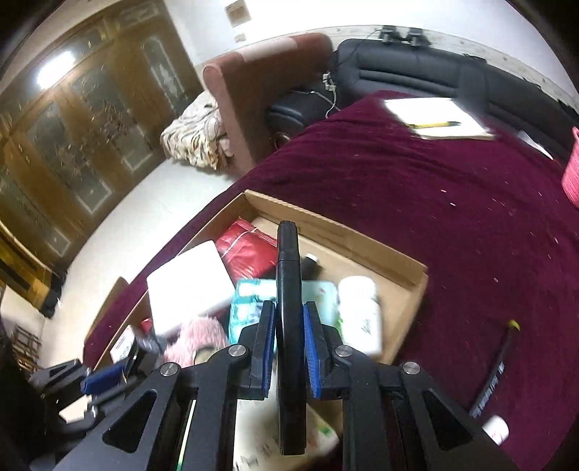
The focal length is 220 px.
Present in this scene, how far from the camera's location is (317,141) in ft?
1.07

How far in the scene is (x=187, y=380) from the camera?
6.6 cm

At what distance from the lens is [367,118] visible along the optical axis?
1.134ft

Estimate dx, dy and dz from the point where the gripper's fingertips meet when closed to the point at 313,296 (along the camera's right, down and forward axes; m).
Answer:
(0.019, -0.003, 0.026)

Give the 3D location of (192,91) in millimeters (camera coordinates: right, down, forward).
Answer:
(-1299, -2192, 2315)

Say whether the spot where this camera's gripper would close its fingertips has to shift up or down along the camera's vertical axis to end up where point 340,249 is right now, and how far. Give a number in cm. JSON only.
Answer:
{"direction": "up", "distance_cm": 3.7}

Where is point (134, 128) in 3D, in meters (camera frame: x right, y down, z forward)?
(-1.881, -1.509, 1.987)

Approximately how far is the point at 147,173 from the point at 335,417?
10.365ft

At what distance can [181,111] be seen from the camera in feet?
7.76

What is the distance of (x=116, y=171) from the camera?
6.722 ft

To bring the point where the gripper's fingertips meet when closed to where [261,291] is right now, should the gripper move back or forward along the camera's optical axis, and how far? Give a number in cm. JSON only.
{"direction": "forward", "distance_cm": 3.2}

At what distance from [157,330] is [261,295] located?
0.09 metres

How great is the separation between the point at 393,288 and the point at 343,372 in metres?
0.13

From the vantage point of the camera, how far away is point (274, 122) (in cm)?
113.9

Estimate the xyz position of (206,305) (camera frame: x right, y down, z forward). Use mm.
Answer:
(-60, 43, 159)

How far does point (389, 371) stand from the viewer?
0.222 ft

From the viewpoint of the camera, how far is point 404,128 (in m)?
0.31

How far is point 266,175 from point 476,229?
28.3cm

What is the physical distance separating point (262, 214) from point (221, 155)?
4.614 ft

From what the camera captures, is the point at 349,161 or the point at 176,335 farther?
the point at 349,161

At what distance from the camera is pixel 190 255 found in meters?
0.19

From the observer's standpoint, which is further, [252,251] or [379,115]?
[379,115]

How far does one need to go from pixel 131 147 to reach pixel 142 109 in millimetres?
513

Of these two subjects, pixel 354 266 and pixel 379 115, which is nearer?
pixel 354 266

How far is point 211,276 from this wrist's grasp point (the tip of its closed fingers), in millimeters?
78

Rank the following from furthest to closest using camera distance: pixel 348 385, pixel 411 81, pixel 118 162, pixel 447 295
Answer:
pixel 118 162, pixel 411 81, pixel 447 295, pixel 348 385

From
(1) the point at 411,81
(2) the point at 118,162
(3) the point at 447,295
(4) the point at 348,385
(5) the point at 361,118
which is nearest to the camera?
(4) the point at 348,385
